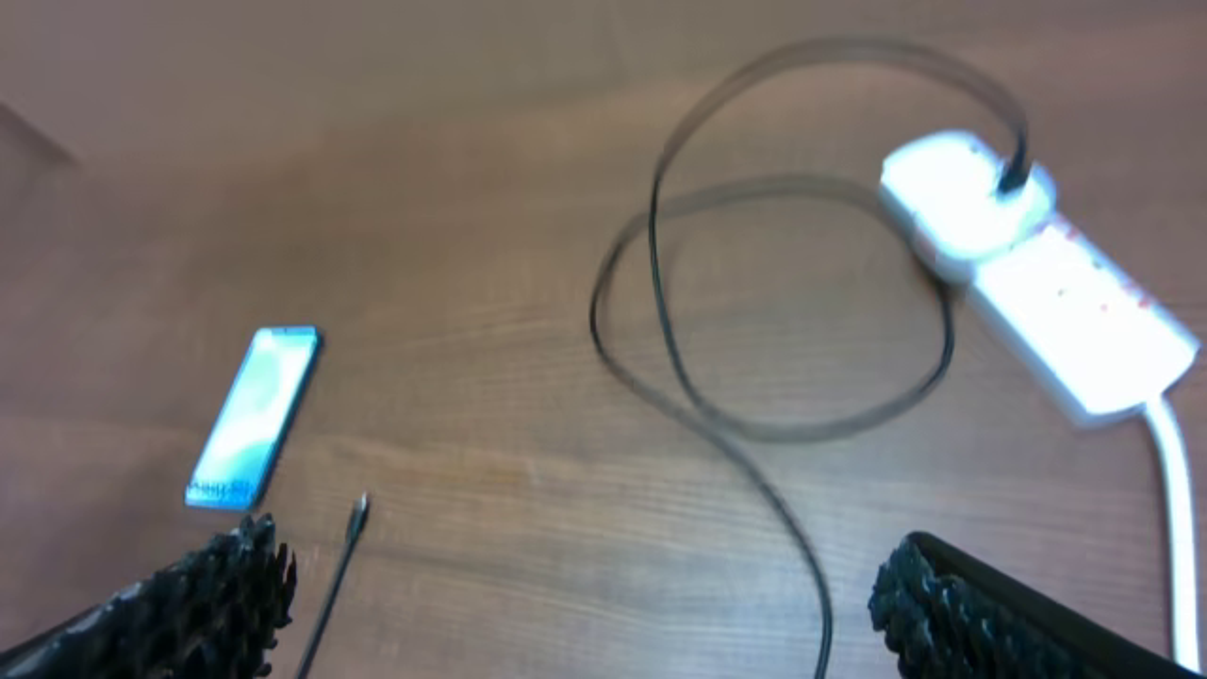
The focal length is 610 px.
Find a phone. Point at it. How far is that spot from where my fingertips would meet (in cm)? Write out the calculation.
Where the fingertips would meet: at (596, 560), depth ≈ 9.5 cm
Phone: at (240, 449), depth ≈ 49.7 cm
Ahead = object depth - fingertip depth = 49.7 - 9.5 = 40.2 cm
Right of the fingertips ≈ -29.2 cm
Down from the fingertips ≈ 5.8 cm
Total distance = √(ahead² + right² + down²) = √(40.2² + (-29.2)² + 5.8²) = 50.0 cm
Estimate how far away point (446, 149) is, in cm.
63.2
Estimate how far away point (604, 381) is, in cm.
43.9
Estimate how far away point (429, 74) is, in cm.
63.3
